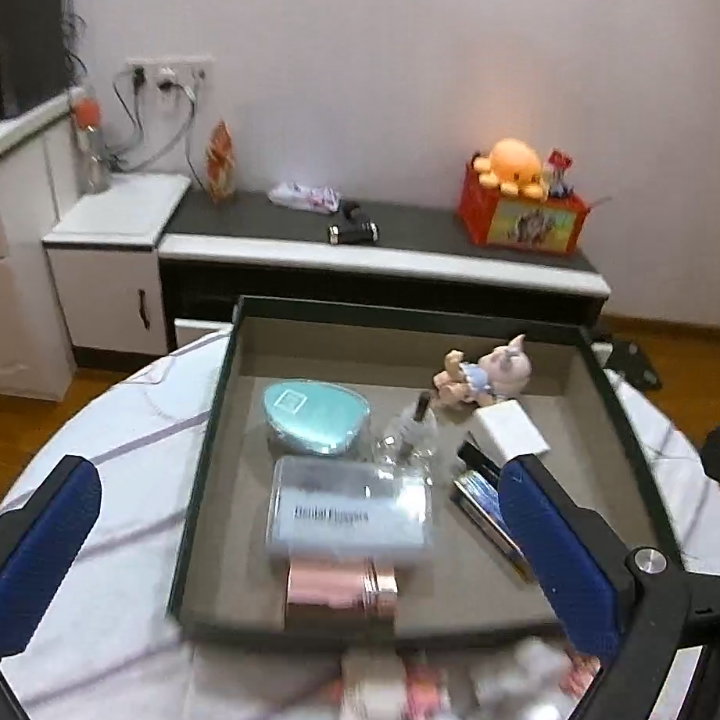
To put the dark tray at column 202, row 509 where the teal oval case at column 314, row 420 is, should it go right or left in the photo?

right

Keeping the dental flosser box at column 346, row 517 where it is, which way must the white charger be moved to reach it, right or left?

left

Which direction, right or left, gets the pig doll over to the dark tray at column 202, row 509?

left

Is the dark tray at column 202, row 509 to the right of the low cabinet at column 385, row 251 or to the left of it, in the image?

left

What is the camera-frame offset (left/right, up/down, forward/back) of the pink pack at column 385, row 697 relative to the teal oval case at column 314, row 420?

1.2 in right; 4.5 in down; 4.8 in back

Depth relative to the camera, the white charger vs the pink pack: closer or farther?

farther

